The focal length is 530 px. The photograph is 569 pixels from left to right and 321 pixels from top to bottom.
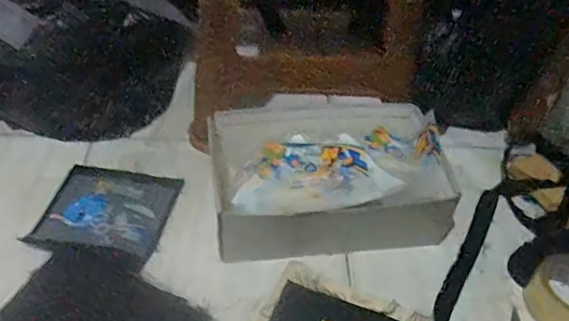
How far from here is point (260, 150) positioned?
757mm

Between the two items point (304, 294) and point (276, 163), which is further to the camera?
point (276, 163)

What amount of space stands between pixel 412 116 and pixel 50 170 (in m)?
0.529

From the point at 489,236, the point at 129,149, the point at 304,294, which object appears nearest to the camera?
the point at 304,294

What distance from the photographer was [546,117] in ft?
2.655

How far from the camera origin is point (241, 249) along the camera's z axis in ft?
2.211

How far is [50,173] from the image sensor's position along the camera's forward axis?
0.767 meters

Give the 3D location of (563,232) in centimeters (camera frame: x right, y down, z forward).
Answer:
(38.6, 10.0, 73.2)

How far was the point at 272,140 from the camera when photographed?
76.4 cm

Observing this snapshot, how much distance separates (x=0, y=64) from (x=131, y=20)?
21.0 cm

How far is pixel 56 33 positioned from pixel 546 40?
71.8cm

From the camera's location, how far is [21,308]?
57.8 centimetres

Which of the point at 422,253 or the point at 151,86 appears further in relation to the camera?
the point at 151,86

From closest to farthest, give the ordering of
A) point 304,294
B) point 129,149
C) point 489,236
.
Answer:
point 304,294 → point 489,236 → point 129,149

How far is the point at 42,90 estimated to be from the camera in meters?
0.771

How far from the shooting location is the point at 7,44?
0.716 m

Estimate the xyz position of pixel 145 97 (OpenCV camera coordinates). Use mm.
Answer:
(-228, -104, 872)

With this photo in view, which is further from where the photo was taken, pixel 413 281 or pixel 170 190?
pixel 170 190

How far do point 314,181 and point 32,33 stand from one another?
0.442 meters

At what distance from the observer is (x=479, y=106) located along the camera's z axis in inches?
34.63

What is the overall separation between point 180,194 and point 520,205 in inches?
19.48

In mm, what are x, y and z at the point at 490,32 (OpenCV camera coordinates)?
(327, -204, 842)

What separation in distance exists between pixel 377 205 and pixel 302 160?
0.522 feet
